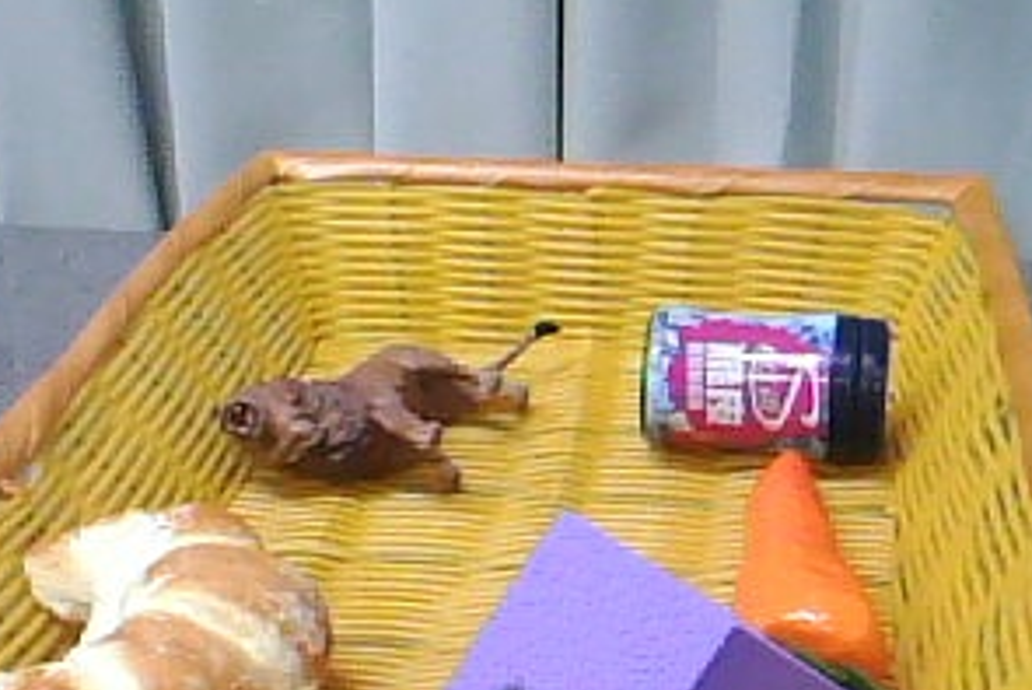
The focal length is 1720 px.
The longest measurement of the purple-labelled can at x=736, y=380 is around 7.6 cm.
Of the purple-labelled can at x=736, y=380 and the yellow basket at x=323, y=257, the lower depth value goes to the purple-labelled can.
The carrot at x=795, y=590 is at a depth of 43.7 cm.
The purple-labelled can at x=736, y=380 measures 4.3 cm across.
